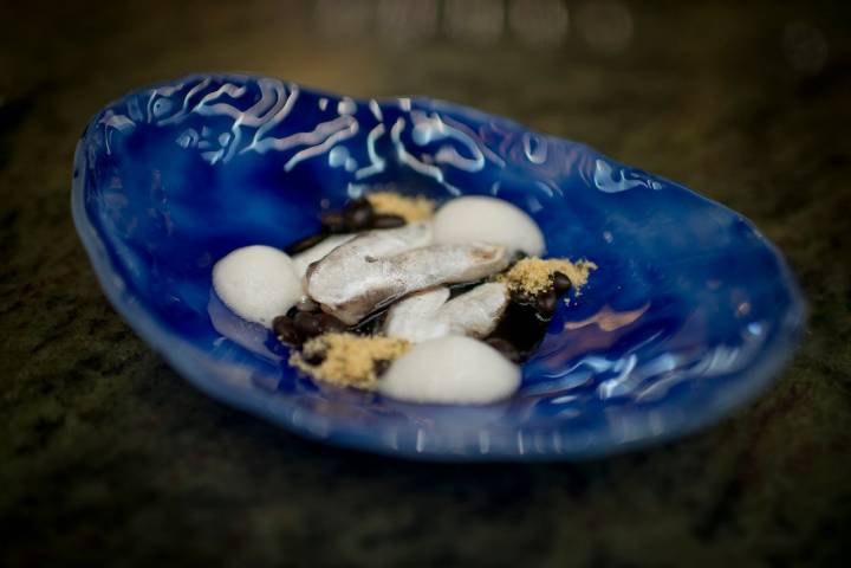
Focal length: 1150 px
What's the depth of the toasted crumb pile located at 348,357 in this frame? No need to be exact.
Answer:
34cm
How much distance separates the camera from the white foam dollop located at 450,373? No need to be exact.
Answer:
33cm
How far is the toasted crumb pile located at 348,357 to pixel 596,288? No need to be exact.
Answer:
9cm
